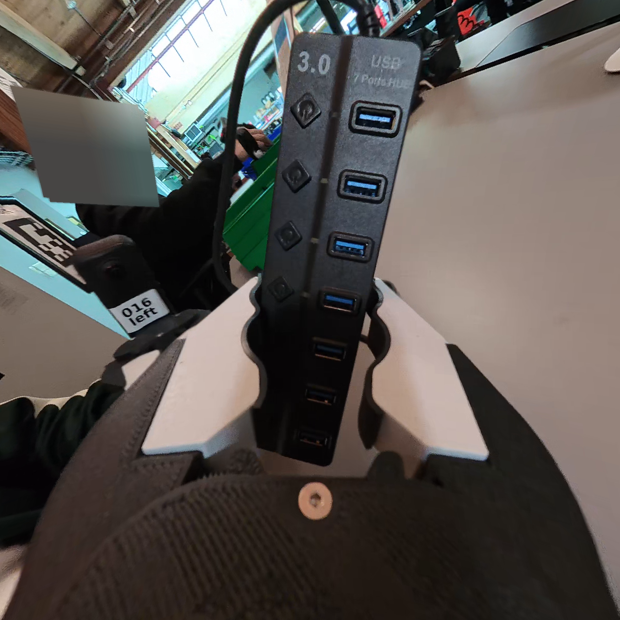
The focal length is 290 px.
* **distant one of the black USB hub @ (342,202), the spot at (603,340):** the spot at (603,340)
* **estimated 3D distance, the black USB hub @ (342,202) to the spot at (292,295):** 4.1 cm
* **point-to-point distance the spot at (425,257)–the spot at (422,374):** 21.6 cm
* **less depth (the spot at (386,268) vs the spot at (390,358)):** the spot at (390,358)
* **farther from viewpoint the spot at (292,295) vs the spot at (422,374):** the spot at (292,295)
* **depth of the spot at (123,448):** 6.3 cm
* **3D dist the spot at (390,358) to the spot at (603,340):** 13.7 cm
